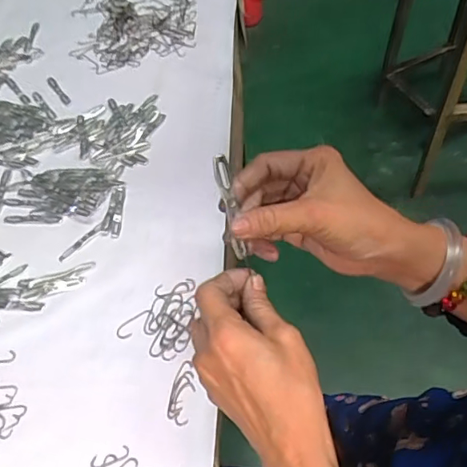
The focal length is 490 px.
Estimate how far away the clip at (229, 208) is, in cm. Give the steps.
Opposite edges: (217, 155), (242, 261)
Real size: about 6.9 cm
Apparent size = sqrt((242 - 217)^2 + (261 - 155)^2) = 109 px
Distance from the camera = focal length * real size / apparent size = 490 * 6.9 / 109 = 31.0 cm
